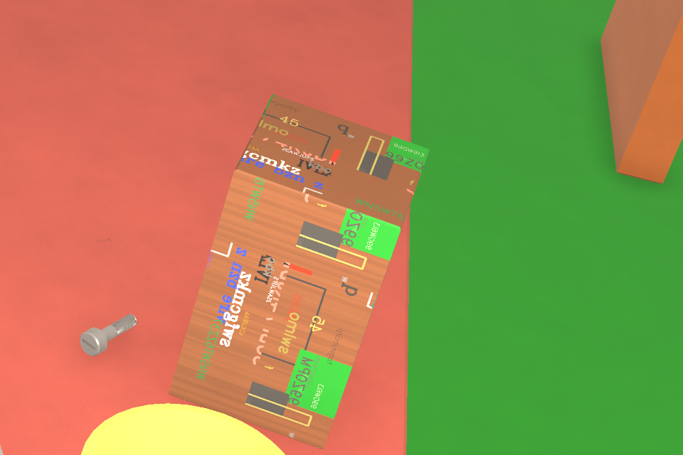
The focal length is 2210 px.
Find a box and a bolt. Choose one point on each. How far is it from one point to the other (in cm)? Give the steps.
Box: at (296, 269), depth ≈ 90.2 cm
Bolt: at (100, 338), depth ≈ 95.4 cm
Difference across the image ≈ 9.1 cm
Depth difference = 95.4 − 90.2 = 5.2 cm
Straight-line distance = √(difference across the image² + depth difference²) = √(9.1² + 5.2²) = 10.5 cm
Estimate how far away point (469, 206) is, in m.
2.689
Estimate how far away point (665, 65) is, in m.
2.745
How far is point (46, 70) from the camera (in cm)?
112.9
